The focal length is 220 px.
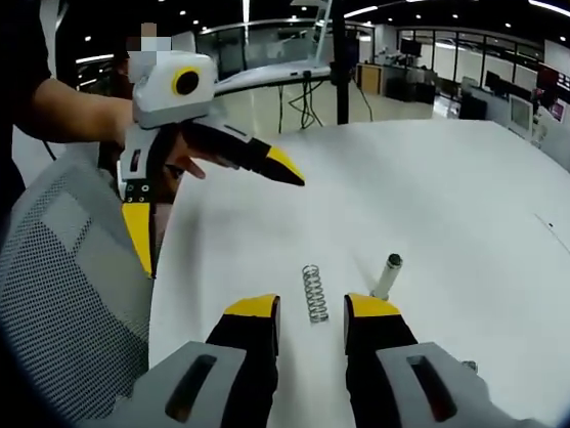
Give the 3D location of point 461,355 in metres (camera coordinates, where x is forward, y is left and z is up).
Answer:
(0.102, -0.137, -0.120)

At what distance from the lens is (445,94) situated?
11.250 feet

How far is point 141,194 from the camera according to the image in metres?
0.12

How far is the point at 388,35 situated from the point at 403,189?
640.5 cm

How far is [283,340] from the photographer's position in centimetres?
15.0

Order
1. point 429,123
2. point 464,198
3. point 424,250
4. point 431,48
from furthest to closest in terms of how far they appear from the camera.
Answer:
point 431,48 → point 429,123 → point 464,198 → point 424,250

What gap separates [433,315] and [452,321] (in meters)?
0.02

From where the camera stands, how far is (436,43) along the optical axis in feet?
10.17

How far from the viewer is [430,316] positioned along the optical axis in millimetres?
139

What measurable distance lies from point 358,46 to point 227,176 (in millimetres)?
5979

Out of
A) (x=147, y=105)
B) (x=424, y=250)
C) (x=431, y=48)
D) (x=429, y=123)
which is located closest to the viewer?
(x=147, y=105)

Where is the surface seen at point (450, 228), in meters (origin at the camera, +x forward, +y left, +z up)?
(0.208, -0.200, -0.021)

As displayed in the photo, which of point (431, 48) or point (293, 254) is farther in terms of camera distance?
point (431, 48)

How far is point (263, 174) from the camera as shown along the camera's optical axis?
21.3 cm

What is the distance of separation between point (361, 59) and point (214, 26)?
12.755 feet

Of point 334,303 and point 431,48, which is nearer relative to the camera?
point 334,303

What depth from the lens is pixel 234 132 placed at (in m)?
0.20

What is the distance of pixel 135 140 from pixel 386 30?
6.60m

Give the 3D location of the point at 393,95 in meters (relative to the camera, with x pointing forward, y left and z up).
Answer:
(3.800, -2.334, 2.587)

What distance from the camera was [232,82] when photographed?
0.38m

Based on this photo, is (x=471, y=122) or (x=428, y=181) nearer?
(x=428, y=181)

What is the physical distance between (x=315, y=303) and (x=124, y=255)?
215mm

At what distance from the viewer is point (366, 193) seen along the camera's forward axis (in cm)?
28.1
